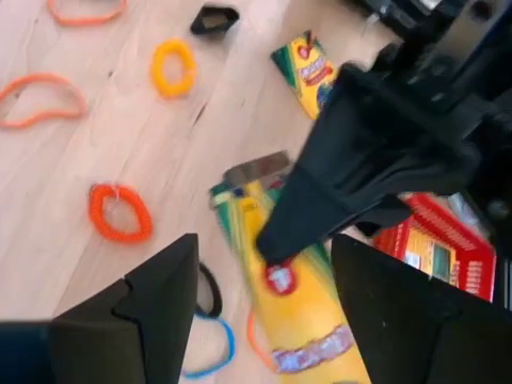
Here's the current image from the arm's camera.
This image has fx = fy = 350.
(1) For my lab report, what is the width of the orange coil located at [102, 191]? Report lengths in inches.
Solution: 1.8
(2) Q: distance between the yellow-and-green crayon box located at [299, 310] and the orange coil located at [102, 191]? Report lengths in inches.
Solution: 7.9
